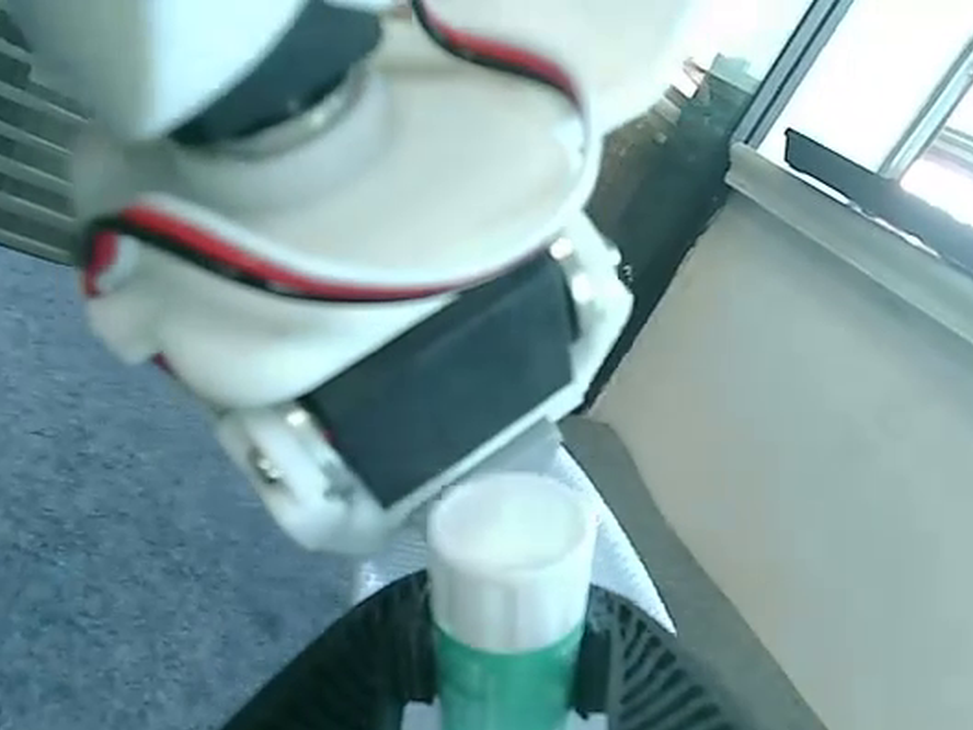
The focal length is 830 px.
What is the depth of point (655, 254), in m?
0.810
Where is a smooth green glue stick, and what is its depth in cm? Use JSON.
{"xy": [497, 707], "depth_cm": 11.2}
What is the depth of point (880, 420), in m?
0.586
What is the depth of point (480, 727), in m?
0.114
